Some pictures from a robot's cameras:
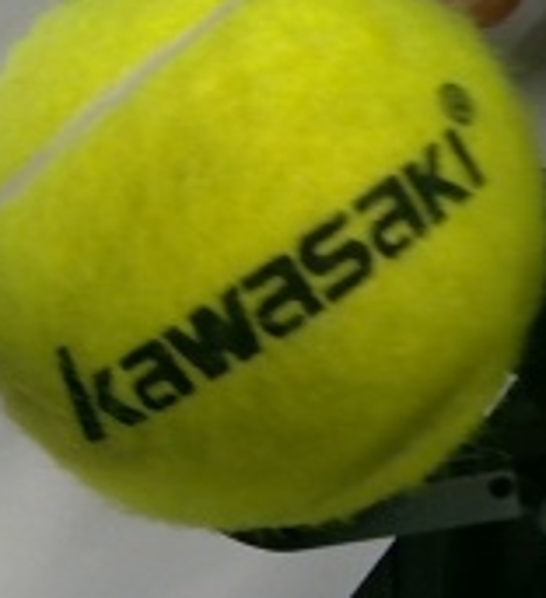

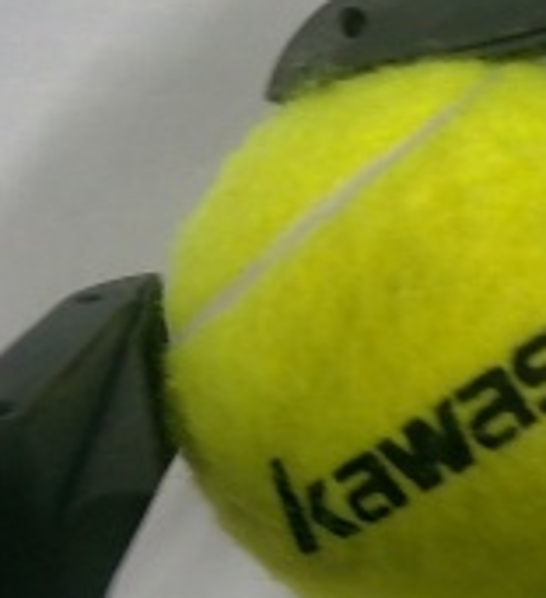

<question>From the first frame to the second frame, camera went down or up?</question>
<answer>up</answer>
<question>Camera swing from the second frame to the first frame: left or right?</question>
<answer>right</answer>
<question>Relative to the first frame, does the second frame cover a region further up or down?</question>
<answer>up</answer>
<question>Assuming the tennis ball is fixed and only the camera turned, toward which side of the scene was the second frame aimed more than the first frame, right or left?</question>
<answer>left</answer>
